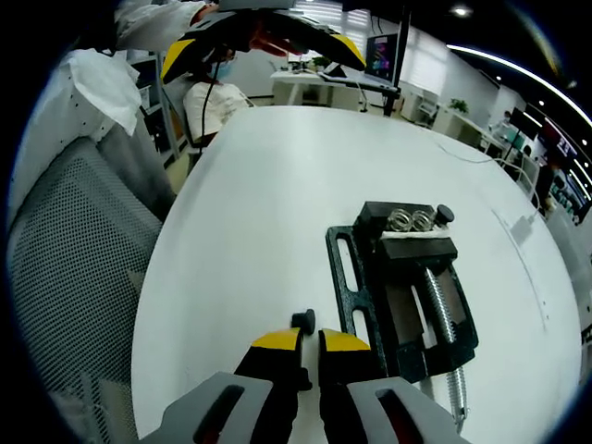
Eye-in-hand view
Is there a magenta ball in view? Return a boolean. false
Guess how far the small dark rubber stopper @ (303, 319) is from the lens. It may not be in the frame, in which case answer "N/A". 0.130 m
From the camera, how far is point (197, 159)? 0.684 m
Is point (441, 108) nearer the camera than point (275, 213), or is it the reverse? point (275, 213)
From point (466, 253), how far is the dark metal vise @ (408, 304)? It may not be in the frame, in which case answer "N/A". 0.154 m
